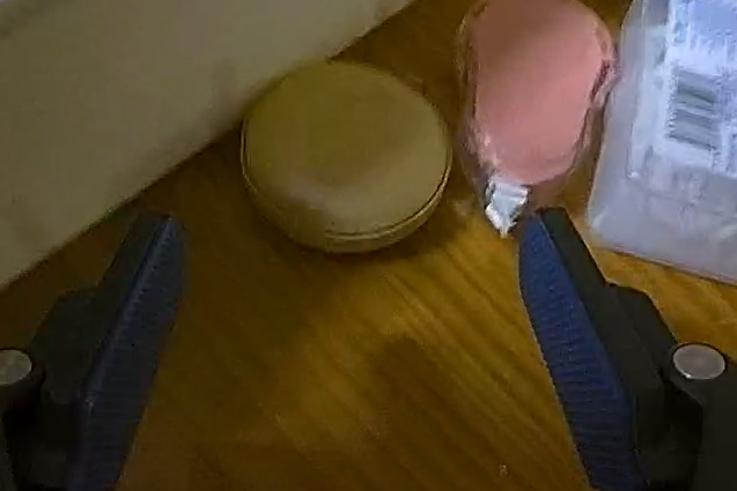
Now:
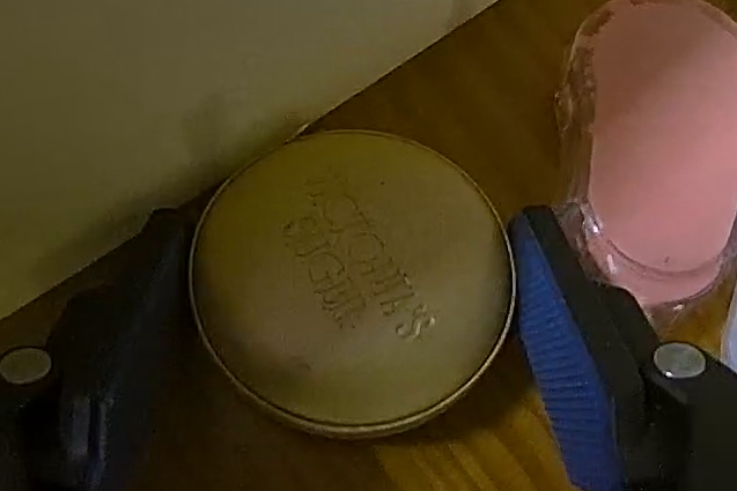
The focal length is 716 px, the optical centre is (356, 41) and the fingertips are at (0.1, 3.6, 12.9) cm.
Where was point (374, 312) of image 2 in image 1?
[356, 175]
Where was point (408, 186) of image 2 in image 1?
[376, 98]
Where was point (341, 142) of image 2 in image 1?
[331, 70]
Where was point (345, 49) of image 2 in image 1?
[305, 34]
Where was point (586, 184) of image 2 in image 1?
[474, 112]
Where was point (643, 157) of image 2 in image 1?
[512, 93]
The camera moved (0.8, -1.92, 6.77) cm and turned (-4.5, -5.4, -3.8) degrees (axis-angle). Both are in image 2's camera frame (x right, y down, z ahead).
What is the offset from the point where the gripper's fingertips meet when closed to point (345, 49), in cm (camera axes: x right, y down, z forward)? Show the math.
Same point in image 1: (305, 34)
Lens distortion: small
Corrected for the turn = (305, 34) rotated by (4.5, 5.4, 3.8) degrees = (375, -23)
Parallax in y = -23 − 49 = -72 px
Pixels from centre = -23 − 41 = -64 px
Depth = (focal length × move down − pixels from centre × move ahead) ÷ parallax = (716 × (-1.92) − (-64) × 6.77) ÷ (-72) = (-1374.72 − (-433.28)) ÷ (-72) = -941.44 ÷ (-72) = 13.1 cm
Right of the camera = (x − centre x) × depth ÷ focal length = (345 − 356) × 13.1 ÷ 716 = -0.2 cm
Down from the camera = (y − centre y) × depth ÷ focal length = (49 − 41) × 13.1 ÷ 716 = 0.1 cm
Offset = (right, down, depth) − fingertips = (-0.2, 0.1, 13.1) − (0.1, 3.6, 12.9) = (-0.3, -3.5, 0.2) cm
If I closed now, would that point be between the fingertips? no
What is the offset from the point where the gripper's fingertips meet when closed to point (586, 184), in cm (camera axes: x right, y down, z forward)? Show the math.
Same point in image 1: (474, 112)
Lens distortion: small
Corrected for the turn = (474, 112) rotated by (4.5, 5.4, 3.8) degrees = (541, 66)
Parallax in y = 66 − 184 = -118 px
Pixels from centre = 66 − 41 = 25 px
Depth = (focal length × move down − pixels from centre × move ahead) ÷ parallax = (716 × (-1.92) − 25 × 6.77) ÷ (-118) = (-1374.72 − 169.25) ÷ (-118) = -1543.97 ÷ (-118) = 13.1 cm
Right of the camera ≈ 4.4 cm
Down from the camera ≈ 2.8 cm
Offset = (right, down, depth) − fingertips = (4.4, 2.8, 13.1) − (0.1, 3.6, 12.9) = (4.3, -0.8, 0.2) cm
If I closed now, would that point be between the fingertips? maybe
